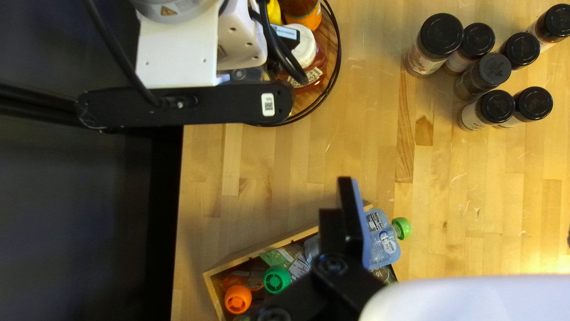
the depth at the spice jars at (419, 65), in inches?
22.3 inches
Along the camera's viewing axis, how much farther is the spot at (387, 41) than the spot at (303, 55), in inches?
6.3 inches
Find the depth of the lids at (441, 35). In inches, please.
19.6 inches
